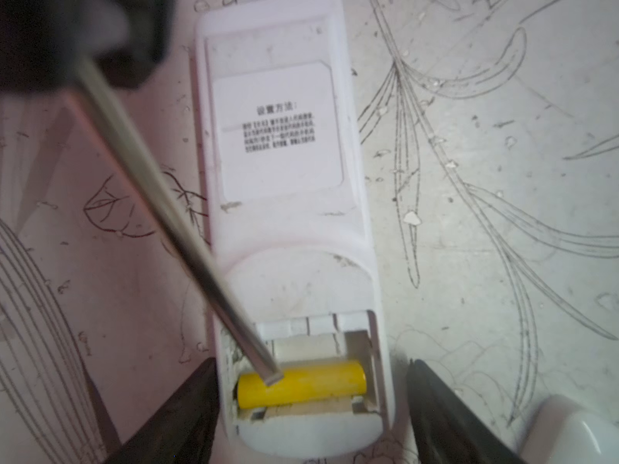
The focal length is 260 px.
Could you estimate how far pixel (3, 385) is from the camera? 10.8 cm
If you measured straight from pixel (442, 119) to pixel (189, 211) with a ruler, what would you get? 10.7 cm
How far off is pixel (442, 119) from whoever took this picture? 10.1 cm
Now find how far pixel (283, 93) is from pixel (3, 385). 15.6 cm
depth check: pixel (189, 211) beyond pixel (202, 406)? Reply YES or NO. YES
